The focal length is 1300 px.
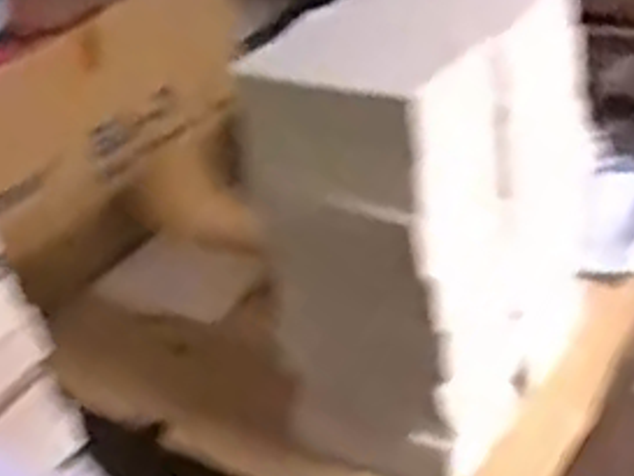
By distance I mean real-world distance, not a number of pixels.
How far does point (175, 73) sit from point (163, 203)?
0.213 m

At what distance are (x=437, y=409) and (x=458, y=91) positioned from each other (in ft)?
1.174

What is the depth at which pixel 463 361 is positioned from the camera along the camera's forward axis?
1422 millimetres

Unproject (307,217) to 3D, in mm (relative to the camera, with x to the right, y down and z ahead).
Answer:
(-9, -21, 1324)

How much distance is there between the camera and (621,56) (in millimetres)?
2546

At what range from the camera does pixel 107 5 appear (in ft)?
5.942

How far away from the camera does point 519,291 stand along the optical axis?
152.3cm

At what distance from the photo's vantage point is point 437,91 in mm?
1253

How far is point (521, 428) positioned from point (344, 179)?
0.482 m

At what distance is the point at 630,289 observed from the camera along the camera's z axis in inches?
69.51

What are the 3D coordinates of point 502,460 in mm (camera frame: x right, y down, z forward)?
(223, 267, 1551)

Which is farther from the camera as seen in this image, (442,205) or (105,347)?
(105,347)

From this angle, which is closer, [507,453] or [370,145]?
[370,145]

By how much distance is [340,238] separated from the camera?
1.327m

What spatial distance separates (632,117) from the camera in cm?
238.2

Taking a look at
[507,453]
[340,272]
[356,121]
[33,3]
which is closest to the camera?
[356,121]

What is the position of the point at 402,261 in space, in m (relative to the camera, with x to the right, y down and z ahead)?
(0.088, 0.024, 1.326)

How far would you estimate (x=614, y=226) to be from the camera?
6.177 ft

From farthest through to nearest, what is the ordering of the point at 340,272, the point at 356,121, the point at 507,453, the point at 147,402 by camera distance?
the point at 147,402
the point at 507,453
the point at 340,272
the point at 356,121

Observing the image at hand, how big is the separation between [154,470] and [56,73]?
556mm

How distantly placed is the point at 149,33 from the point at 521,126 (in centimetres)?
72.4

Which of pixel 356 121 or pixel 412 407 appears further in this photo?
pixel 412 407

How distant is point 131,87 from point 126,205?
180mm
